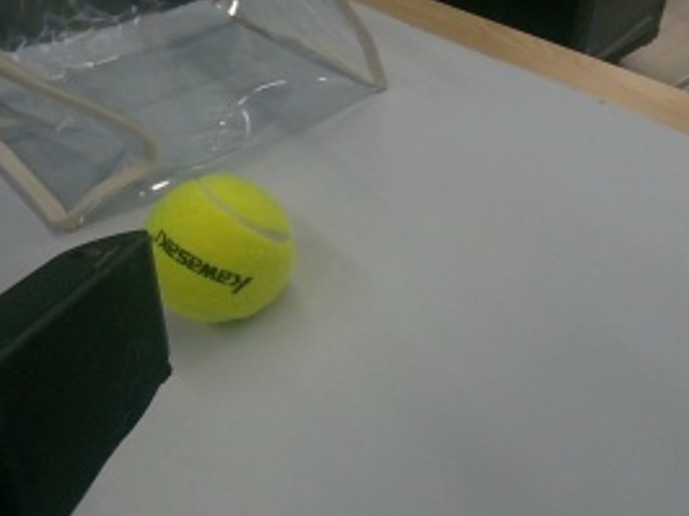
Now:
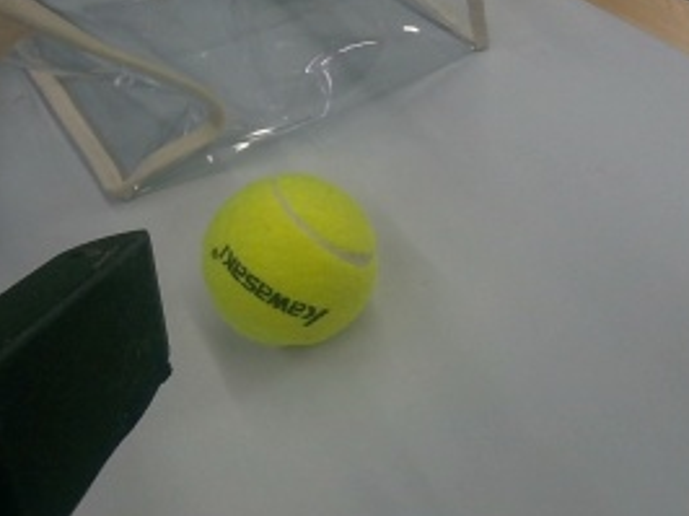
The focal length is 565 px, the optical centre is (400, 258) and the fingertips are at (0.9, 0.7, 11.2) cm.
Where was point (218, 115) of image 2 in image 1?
[152, 150]
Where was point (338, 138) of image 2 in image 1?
[259, 167]
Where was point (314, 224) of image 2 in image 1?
[234, 206]
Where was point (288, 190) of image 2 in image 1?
[211, 183]
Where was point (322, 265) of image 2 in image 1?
[242, 238]
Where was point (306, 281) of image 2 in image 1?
[230, 252]
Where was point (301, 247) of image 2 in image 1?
[224, 224]
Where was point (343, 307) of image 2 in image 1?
[265, 276]
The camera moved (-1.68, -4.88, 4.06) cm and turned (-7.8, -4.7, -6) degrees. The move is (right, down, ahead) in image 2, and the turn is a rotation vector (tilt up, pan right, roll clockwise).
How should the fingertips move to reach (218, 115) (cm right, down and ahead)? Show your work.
Match in image 1: (152, 150)
Lens distortion: small
With the camera's turn undone = (152, 150) rotated by (7.8, 4.7, 6) degrees = (214, 49)
Parallax in y = 49 − 115 = -66 px
Pixels from centre = 49 − 258 = -209 px
Depth = (focal length × move down − pixels from centre × move ahead) / parallax = (565 × (-4.88) − (-209) × 4.06) / (-66) = (-2757.2 − (-848.54)) / (-66) = -1908.66 / (-66) = 28.9 cm
Right of the camera = (x − centre x) × depth / focal length = (218 − 400) × 28.9 / 565 = -9.3 cm
Down from the camera = (y − centre y) × depth / focal length = (115 − 258) × 28.9 / 565 = -7.3 cm
From the fingertips = (right, down, depth) − fingertips = (-9.3, -7.3, 28.9) − (0.9, 0.7, 11.2) = (-10.2, -8.0, 17.7) cm
Between the fingers? no
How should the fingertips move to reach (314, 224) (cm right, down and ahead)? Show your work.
Match in image 1: (234, 206)
Lens distortion: small
With the camera's turn undone = (234, 206) rotated by (7.8, 4.7, 6) degrees = (290, 114)
Parallax in y = 114 − 224 = -110 px
Pixels from centre = 114 − 258 = -144 px
Depth = (focal length × move down − pixels from centre × move ahead) / parallax = (565 × (-4.88) − (-144) × 4.06) / (-110) = (-2757.2 − (-584.64)) / (-110) = -2172.56 / (-110) = 19.8 cm
Right of the camera = (x − centre x) × depth / focal length = (314 − 400) × 19.8 / 565 = -3.0 cm
Down from the camera = (y − centre y) × depth / focal length = (224 − 258) × 19.8 / 565 = -1.2 cm
From the fingertips = (right, down, depth) − fingertips = (-3.0, -1.2, 19.8) − (0.9, 0.7, 11.2) = (-3.9, -1.9, 8.6) cm
Between the fingers? no
